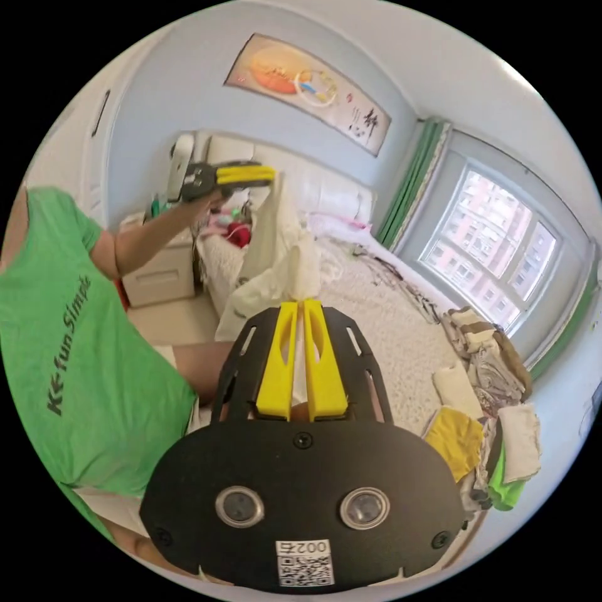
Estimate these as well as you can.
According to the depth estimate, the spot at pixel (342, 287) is 101 centimeters from the camera.
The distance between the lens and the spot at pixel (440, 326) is 106 centimeters.
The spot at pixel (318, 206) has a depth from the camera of 163 centimeters.
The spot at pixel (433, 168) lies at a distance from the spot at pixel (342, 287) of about 260 centimeters.
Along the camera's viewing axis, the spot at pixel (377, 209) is 237 centimeters out.
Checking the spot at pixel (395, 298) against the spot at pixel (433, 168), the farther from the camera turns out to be the spot at pixel (433, 168).
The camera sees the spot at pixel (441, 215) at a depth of 201 centimeters.
